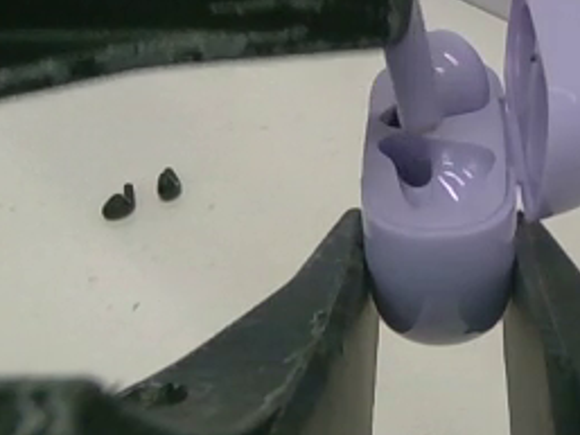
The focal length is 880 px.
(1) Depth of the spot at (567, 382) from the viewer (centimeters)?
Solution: About 8.0 centimeters
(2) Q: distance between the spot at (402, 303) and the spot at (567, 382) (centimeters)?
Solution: About 4.0 centimeters
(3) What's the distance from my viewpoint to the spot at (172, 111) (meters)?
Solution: About 0.654 meters
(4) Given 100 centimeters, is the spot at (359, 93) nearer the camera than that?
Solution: Yep
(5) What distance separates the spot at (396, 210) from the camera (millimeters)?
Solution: About 113 millimeters
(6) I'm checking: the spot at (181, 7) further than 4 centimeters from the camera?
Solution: Yep
